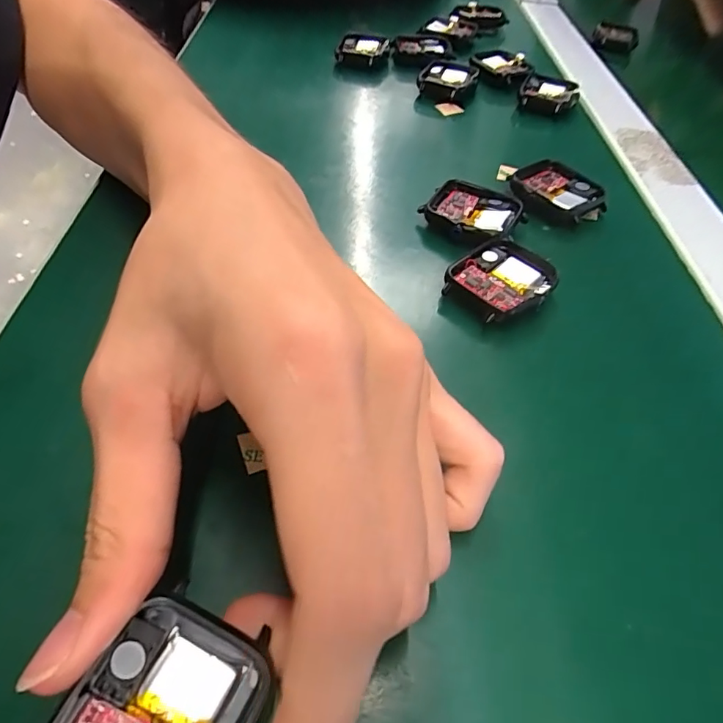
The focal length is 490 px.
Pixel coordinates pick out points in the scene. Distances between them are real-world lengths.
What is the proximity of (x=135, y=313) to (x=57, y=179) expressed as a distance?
1938 mm

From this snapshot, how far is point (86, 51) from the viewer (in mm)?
215

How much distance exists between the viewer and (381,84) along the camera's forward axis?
1.135 feet

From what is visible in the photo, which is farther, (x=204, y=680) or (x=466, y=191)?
(x=466, y=191)

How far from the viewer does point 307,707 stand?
0.282ft

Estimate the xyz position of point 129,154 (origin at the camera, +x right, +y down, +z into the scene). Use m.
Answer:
(-0.089, -0.080, 0.187)

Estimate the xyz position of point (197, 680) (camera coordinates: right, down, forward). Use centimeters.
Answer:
(-3.6, 7.0, 10.7)

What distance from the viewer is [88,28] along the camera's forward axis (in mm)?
227

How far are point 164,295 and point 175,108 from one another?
9.6cm

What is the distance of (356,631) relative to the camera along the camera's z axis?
0.268ft

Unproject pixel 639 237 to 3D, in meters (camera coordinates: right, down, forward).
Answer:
(0.142, -0.063, 0.248)

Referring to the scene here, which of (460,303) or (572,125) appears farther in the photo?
(572,125)

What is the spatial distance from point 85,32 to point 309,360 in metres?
0.23

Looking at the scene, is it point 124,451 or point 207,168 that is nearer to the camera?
point 124,451

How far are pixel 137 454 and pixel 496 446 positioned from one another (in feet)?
0.31

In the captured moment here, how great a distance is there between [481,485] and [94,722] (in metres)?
0.10

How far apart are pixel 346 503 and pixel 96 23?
265 millimetres

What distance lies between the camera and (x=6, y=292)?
4.003 ft

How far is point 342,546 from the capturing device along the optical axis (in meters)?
0.09

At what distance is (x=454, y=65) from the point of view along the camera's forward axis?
354 mm

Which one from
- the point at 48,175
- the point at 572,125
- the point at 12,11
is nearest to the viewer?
the point at 12,11

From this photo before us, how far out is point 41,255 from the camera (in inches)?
51.84

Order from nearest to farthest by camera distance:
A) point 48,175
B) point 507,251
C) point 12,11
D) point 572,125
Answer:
1. point 507,251
2. point 12,11
3. point 572,125
4. point 48,175
